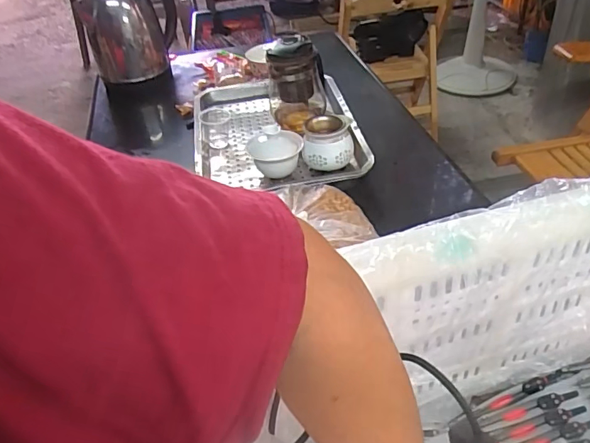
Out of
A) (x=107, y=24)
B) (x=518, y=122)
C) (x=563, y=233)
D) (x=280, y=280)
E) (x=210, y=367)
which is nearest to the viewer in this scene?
(x=210, y=367)

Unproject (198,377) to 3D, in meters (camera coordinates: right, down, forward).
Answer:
(-0.037, 0.060, 0.191)

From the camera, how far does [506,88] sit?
6.067ft

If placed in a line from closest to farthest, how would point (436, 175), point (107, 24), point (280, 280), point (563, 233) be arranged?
point (280, 280)
point (563, 233)
point (436, 175)
point (107, 24)

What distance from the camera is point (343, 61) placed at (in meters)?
1.09

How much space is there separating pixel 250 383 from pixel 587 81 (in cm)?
154.7

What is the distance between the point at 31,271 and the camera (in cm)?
14.1

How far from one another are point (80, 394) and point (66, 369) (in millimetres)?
16

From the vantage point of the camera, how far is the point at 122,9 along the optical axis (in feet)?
3.31

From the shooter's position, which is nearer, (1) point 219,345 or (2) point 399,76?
(1) point 219,345

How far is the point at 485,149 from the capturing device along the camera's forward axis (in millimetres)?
1697

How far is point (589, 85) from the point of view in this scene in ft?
4.56

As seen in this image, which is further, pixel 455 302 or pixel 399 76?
pixel 399 76

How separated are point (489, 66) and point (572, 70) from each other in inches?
24.20

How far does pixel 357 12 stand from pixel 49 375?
1416mm

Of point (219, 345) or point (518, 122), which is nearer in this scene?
point (219, 345)

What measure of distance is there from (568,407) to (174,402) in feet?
1.40

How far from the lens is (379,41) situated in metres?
1.64

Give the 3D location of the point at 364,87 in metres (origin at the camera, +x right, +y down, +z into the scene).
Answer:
(0.146, -0.279, 1.009)

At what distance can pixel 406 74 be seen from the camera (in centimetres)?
153.6

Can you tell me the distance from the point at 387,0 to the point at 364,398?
132.4 centimetres

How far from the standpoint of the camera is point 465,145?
1.74 metres

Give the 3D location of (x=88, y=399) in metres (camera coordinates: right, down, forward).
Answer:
(-0.071, 0.061, 0.173)
